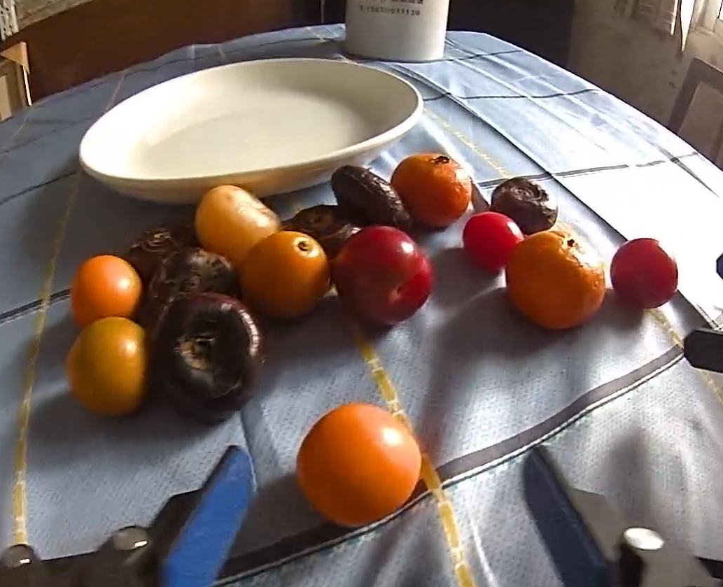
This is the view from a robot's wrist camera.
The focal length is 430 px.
1. how much farther is the spot at 669,64 compared to the spot at 356,441
Reply in plain English.
The depth of the spot at 669,64 minus the depth of the spot at 356,441 comes out to 0.965 m.
2. Roughly how far is the spot at 228,367 from the spot at 404,478 in the actual scene? Reply in plain English.
From the spot at 228,367 to the spot at 404,478 it is 0.072 m.
3. Judging from the image, how far is the spot at 356,441 from the spot at 382,572? Reply in plain English.
The real-world distance between the spot at 356,441 and the spot at 382,572 is approximately 0.044 m.
4. Report the point-to-point distance between the spot at 669,64 and the spot at 387,536. Reply in plain English.
The direct distance between the spot at 669,64 and the spot at 387,536 works out to 1.707 m.
5. Is the spot at 382,572 nearer to the point the photo was taken from than the spot at 228,367? True or false?
true
6. Next: depth of the spot at 52,120 minus depth of the spot at 404,478. Reply in plain English.
Subtracting the depth of the spot at 404,478 from that of the spot at 52,120 gives 0.314 m.
7. Along the viewing direction, how far away is the spot at 387,536? Reply in plain English.
From where the picture was taken, the spot at 387,536 is about 0.120 m away.
